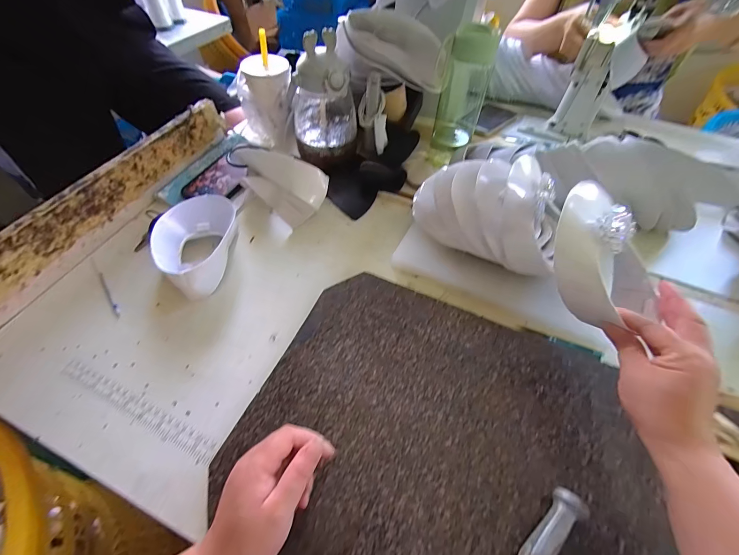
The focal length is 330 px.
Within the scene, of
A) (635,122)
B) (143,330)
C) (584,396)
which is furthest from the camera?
(635,122)

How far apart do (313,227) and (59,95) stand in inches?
25.14

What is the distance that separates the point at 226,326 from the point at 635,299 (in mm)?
485

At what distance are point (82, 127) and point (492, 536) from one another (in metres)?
1.044

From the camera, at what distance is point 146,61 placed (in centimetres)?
75.2

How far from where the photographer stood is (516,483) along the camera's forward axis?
12.96 inches

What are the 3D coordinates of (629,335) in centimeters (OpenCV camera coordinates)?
(24.6, 5.4, 31.6)

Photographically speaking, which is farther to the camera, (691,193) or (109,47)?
(109,47)

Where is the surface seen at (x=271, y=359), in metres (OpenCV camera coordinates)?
(-0.122, 0.103, 0.417)

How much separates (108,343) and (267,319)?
0.198 m

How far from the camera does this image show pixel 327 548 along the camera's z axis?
11.69 inches

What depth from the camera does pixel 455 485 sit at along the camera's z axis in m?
0.328

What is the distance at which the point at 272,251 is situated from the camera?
0.515 metres

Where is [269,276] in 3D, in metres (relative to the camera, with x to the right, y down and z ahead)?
(-0.145, -0.002, 0.483)

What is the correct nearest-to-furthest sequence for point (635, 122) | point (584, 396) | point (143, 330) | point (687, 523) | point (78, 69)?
point (687, 523), point (584, 396), point (143, 330), point (78, 69), point (635, 122)

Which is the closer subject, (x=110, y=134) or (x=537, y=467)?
(x=537, y=467)

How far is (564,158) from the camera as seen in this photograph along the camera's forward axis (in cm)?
49.7

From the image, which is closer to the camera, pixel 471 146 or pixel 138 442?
pixel 138 442

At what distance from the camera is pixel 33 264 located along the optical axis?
43.8 centimetres

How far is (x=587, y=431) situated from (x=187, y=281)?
502mm

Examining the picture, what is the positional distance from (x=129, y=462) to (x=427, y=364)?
336 mm

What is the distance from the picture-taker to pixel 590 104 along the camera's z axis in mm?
627

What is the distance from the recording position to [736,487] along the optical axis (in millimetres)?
237
